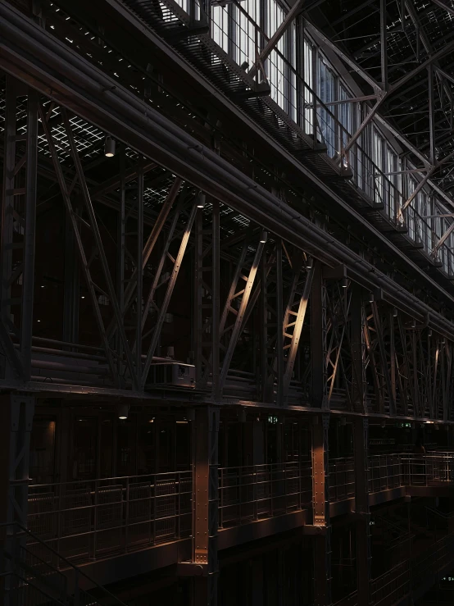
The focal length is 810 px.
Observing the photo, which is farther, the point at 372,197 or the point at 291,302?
the point at 372,197

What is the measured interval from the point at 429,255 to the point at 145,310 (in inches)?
1215

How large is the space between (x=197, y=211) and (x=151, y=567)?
8.45 m

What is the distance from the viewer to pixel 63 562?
48.4 ft

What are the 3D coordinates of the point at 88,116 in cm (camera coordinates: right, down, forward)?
(-276, -371, 1606)

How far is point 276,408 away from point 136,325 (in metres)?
7.37

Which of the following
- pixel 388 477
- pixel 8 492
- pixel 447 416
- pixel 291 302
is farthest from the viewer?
pixel 447 416

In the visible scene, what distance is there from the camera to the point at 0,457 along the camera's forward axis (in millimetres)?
13484

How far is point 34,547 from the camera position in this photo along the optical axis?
47.2ft

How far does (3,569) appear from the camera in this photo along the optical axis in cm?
1278

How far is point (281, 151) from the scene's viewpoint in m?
24.0

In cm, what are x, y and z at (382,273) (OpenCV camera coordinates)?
(681, -129, 3547)

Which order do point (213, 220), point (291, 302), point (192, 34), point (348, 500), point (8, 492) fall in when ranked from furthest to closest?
point (348, 500) → point (291, 302) → point (213, 220) → point (192, 34) → point (8, 492)

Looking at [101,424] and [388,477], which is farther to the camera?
[388,477]

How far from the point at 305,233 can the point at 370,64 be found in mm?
16094

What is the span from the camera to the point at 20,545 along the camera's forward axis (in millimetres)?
12992

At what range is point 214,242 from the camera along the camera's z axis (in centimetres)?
2056

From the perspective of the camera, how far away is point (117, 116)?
650 inches

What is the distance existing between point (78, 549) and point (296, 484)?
572 inches

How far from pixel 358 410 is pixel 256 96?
15.6 m

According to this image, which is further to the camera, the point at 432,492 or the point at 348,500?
the point at 432,492

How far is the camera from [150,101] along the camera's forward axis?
1898 cm

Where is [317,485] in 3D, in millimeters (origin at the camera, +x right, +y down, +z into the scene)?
(2985, 5996, 26656)
